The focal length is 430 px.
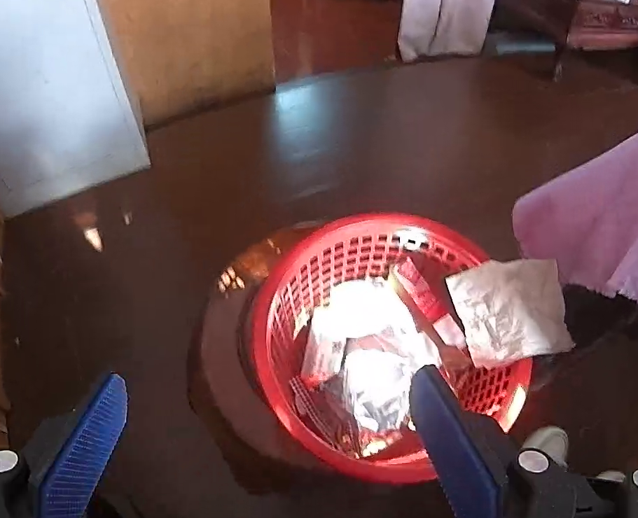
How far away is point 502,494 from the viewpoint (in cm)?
6.7

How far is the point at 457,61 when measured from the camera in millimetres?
1622

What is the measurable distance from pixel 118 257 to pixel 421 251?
865 millimetres

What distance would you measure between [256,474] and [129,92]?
1076 millimetres

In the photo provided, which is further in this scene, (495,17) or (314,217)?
(495,17)

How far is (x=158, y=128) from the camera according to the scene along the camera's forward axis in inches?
51.43

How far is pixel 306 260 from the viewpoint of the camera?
1.096 ft

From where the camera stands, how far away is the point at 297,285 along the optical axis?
1.123ft

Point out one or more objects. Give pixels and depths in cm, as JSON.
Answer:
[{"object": "white carton", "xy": [347, 316], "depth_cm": 37.7}, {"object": "round trash basket", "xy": [389, 365], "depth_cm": 34.6}, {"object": "creased white paper sheet", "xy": [508, 316], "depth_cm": 30.3}, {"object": "dark round wooden turntable", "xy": [218, 372], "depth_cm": 45.9}]

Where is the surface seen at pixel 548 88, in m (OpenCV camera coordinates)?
(0.973, -0.698, 1.515)

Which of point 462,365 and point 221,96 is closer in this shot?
point 462,365

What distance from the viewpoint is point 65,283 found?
93.8cm

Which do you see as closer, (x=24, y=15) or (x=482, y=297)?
(x=482, y=297)

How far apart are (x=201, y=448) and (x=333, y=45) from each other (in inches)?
69.97

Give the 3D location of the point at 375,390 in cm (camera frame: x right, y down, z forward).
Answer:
(4.6, 10.4, 33.2)

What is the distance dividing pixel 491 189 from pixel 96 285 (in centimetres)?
110.9

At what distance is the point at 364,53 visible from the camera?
1.812 meters

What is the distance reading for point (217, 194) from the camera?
1.135 metres
